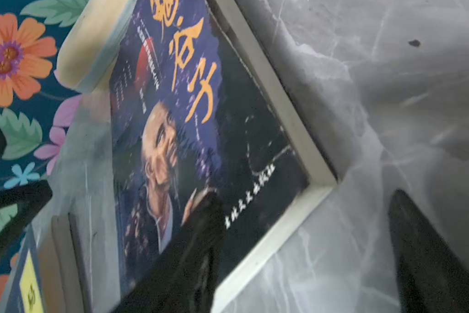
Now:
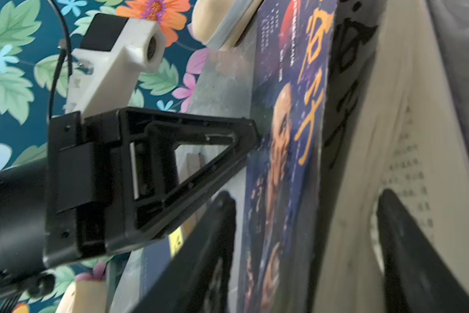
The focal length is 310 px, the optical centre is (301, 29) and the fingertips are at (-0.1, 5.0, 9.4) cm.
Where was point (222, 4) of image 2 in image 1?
[92, 45]
